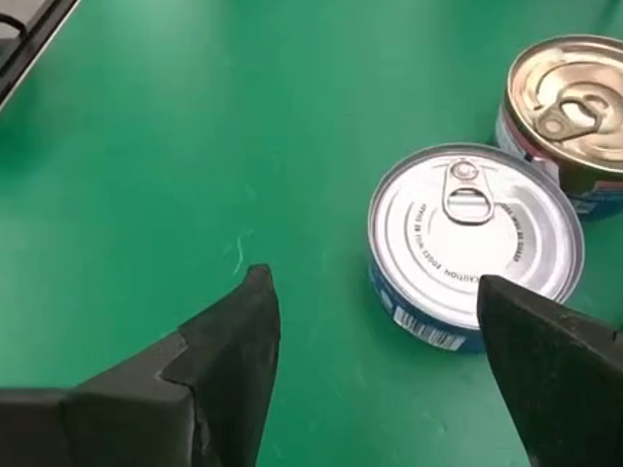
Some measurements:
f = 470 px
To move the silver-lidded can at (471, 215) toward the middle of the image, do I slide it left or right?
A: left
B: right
A
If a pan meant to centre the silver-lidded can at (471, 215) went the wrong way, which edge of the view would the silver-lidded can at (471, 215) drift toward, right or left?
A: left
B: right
B
